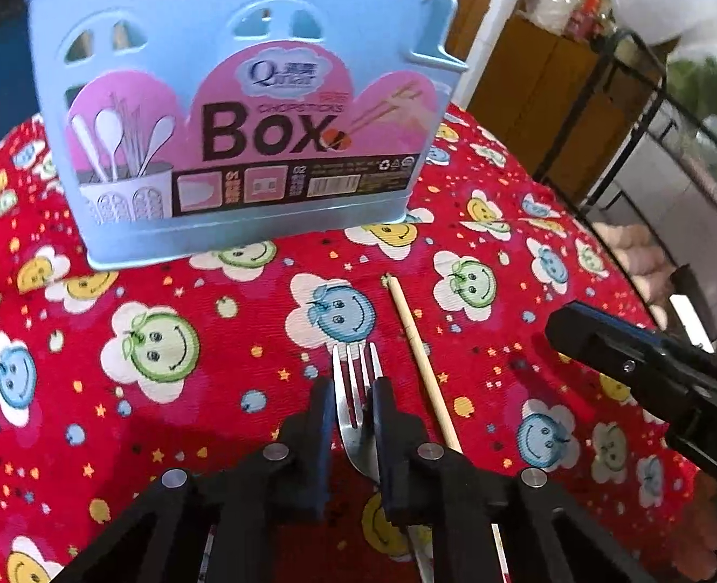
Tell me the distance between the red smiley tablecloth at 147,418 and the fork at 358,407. 77 millimetres
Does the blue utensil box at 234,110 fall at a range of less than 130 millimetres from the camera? yes
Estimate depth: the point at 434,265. 167 millimetres
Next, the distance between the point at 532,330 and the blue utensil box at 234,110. 173 millimetres
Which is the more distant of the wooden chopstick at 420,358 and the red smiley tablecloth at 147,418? the wooden chopstick
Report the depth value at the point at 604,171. 567 millimetres
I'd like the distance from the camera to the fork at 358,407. 115 millimetres
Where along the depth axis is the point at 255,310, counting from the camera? 125 millimetres
